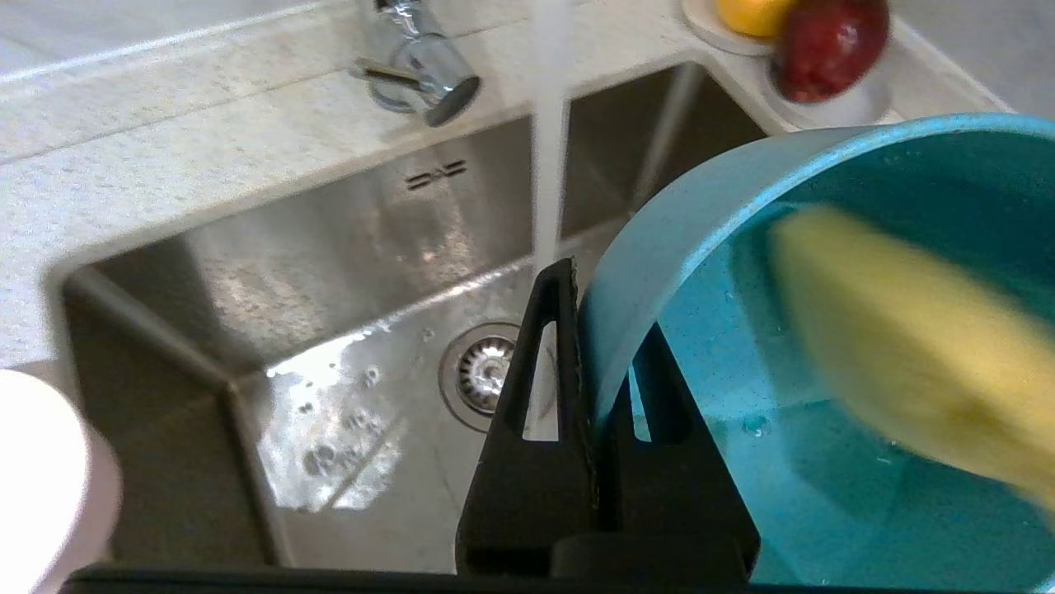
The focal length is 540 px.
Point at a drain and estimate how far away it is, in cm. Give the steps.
Position in the image: (474, 365)
Edge pixels: (458, 418), (487, 323)
Span in pixels = √((487 − 458)² + (418 − 323)²) = 99 px
Physical span ≈ 10.2 cm
Depth = focal length × physical span ÷ span in pixels = 540 × 10.2 ÷ 99 = 55.6 cm
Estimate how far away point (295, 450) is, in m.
0.490
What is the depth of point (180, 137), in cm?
39.5
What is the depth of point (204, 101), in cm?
40.8
